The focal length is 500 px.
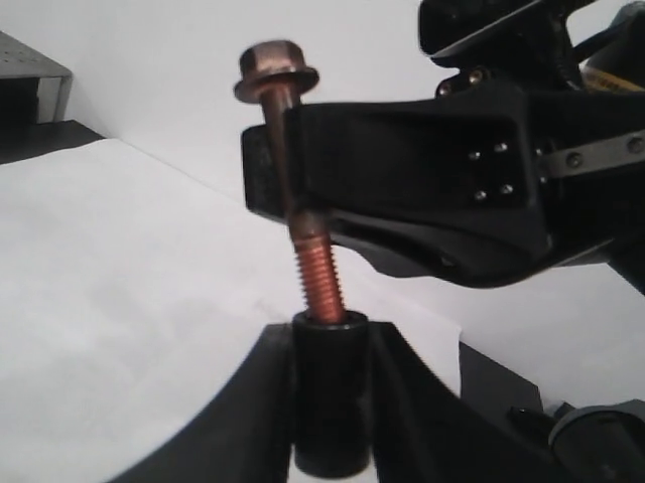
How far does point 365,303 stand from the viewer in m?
0.65

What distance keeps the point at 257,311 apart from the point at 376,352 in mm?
456

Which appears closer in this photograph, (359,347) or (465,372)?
(359,347)

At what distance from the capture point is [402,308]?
68.1 cm

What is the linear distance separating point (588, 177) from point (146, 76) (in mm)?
661

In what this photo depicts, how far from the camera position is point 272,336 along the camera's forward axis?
0.11 m

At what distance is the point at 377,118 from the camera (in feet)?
0.43

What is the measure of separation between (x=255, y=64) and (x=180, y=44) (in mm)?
599

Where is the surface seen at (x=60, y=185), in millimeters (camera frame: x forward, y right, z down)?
(581, -304, -40)

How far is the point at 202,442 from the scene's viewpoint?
2.76 inches

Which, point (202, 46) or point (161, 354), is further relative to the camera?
point (202, 46)

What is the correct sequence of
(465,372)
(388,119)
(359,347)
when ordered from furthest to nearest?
(465,372) → (388,119) → (359,347)

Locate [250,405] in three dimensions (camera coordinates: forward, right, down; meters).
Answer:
(0.081, -0.012, 0.030)

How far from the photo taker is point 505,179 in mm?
137

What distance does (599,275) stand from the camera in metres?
0.63

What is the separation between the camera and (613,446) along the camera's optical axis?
35.5cm

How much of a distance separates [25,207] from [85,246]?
0.253 ft
